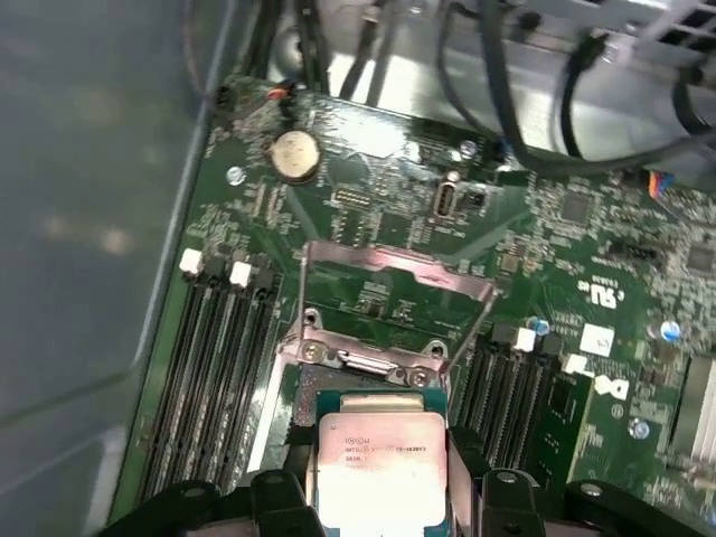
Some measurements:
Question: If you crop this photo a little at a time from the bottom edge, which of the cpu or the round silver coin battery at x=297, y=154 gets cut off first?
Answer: the cpu

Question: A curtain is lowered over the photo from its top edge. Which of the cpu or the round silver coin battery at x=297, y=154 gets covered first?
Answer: the round silver coin battery

